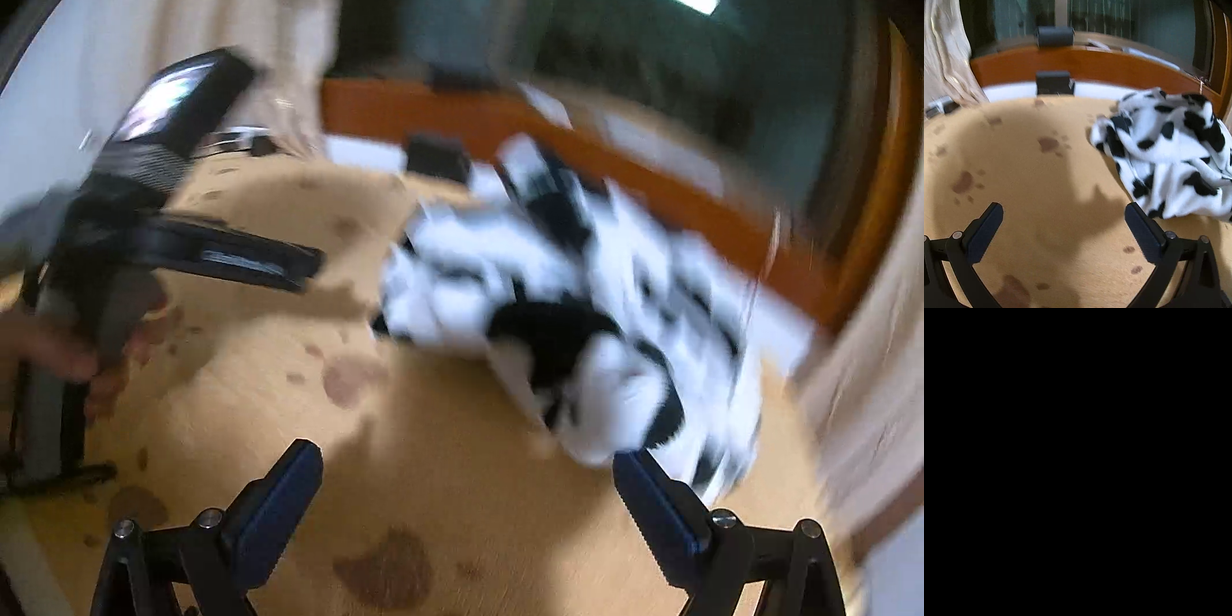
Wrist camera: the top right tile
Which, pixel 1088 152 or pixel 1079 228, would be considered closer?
pixel 1079 228

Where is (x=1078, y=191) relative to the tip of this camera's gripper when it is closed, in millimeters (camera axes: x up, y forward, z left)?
(-5, 46, -13)

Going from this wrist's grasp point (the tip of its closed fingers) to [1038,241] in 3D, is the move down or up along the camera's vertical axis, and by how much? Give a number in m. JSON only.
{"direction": "down", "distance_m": 0.048}

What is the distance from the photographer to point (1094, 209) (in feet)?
0.521

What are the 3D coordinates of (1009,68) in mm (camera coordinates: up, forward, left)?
(301, 400, 226)

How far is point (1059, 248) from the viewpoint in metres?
0.122

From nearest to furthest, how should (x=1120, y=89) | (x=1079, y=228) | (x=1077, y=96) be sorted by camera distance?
(x=1079, y=228)
(x=1077, y=96)
(x=1120, y=89)

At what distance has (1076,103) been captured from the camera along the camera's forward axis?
1.192ft

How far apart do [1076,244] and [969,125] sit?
0.331 m

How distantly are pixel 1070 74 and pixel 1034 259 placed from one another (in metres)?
0.504

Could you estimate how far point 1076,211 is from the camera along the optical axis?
15.6cm

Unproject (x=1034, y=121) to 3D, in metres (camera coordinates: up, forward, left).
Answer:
(0.068, 0.284, 0.088)

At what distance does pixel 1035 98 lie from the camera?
0.377 metres

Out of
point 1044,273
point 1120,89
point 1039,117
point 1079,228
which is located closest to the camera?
point 1044,273

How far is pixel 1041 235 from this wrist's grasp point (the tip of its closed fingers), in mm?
49

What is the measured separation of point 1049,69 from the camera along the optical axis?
16.74 inches

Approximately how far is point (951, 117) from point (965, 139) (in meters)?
0.192

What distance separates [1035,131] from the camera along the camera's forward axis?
25.6 centimetres

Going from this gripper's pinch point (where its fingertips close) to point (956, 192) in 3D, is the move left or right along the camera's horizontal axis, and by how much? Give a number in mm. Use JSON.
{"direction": "left", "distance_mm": 155}

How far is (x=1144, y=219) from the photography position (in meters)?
0.080

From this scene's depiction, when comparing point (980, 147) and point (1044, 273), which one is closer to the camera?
point (1044, 273)

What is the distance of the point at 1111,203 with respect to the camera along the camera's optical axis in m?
0.167

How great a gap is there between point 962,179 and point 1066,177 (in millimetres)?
155

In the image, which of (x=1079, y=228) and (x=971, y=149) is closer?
(x=1079, y=228)

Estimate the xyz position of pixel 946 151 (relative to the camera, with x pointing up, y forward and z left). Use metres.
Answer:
(0.009, 0.197, 0.252)

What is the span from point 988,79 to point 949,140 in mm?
313

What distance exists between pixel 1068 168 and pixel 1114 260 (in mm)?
130
